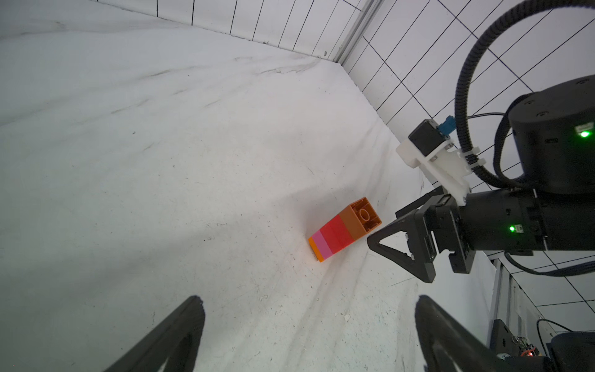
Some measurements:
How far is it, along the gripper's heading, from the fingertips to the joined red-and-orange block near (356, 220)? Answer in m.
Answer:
roughly 0.110 m
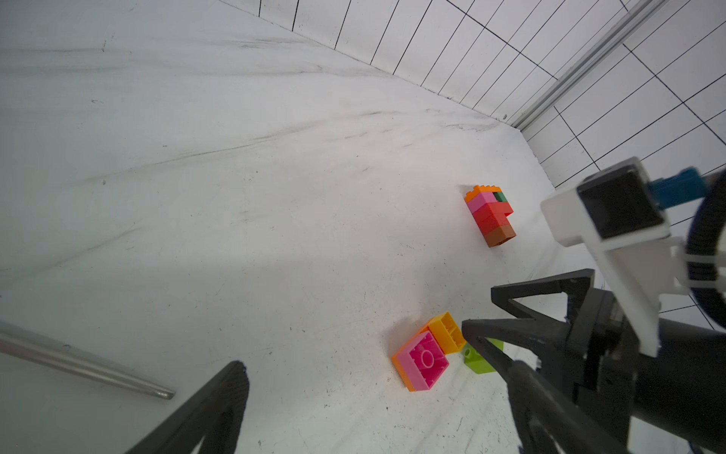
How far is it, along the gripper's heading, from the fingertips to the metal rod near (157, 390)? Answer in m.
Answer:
roughly 0.031 m
